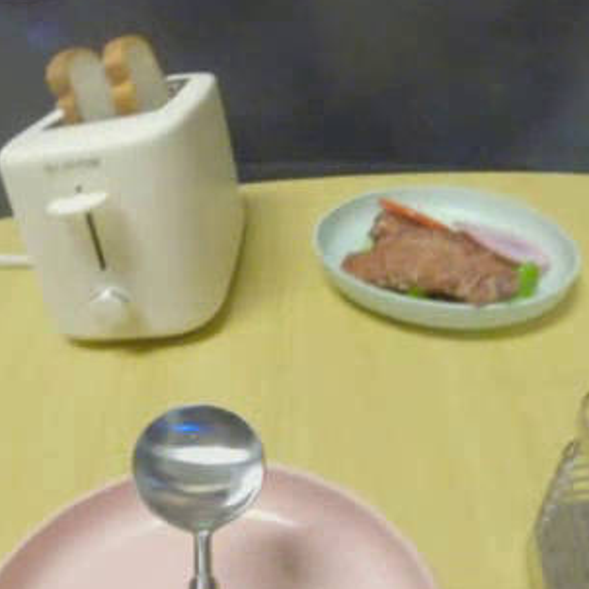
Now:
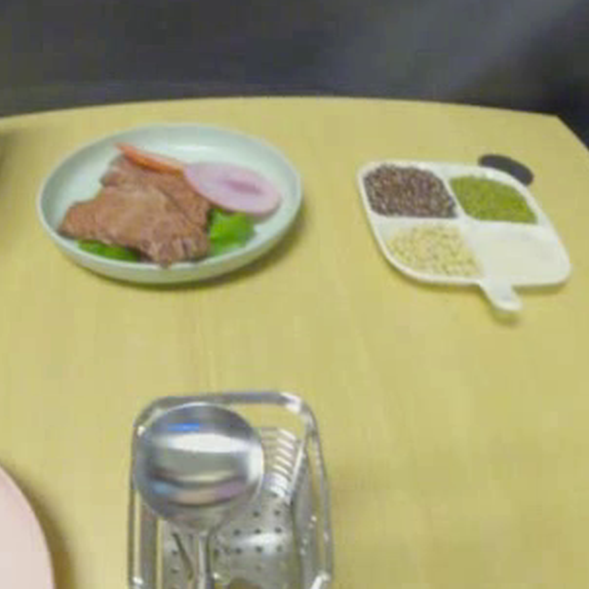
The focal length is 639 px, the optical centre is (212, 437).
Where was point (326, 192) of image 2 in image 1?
[586, 249]
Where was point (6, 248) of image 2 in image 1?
[279, 297]
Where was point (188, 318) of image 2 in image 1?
[497, 364]
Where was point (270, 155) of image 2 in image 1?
[525, 214]
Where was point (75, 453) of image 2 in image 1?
[405, 500]
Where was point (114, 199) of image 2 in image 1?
[399, 247]
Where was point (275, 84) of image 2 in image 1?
[489, 163]
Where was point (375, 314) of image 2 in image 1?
out of view
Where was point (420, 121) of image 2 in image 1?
out of view
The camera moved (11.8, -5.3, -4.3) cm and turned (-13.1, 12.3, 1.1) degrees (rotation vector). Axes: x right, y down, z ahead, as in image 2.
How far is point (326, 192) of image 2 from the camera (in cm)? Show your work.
Match in image 1: (586, 249)
Lens distortion: too large to triangulate
Depth ≈ 52.2 cm
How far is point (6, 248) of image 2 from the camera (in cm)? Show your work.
Match in image 1: (279, 297)
Lens distortion: too large to triangulate
Depth ≈ 48.5 cm
